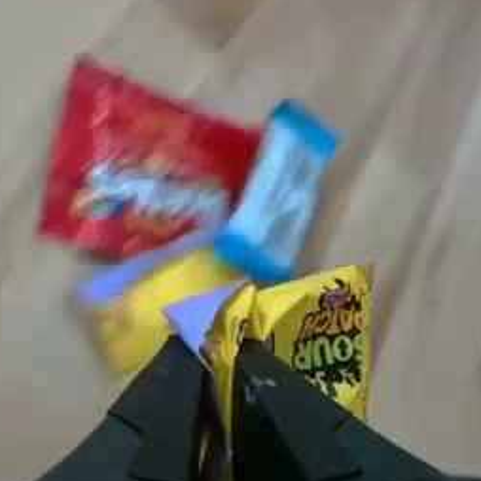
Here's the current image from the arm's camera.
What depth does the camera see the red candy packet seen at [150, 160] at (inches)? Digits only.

9.2

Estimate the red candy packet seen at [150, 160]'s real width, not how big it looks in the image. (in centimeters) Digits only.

7.1

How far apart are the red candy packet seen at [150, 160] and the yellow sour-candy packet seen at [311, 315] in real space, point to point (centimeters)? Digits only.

12.6

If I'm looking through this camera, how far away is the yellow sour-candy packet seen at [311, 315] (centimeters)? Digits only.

12.3

